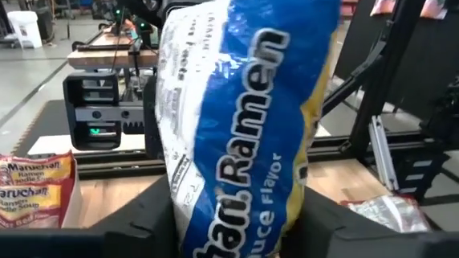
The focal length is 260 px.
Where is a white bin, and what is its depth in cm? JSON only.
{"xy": [22, 18], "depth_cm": 456.6}
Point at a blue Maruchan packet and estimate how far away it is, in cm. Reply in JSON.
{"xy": [245, 45], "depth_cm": 6.2}
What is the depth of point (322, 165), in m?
0.580
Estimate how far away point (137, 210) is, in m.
0.067
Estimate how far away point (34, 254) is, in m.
0.034
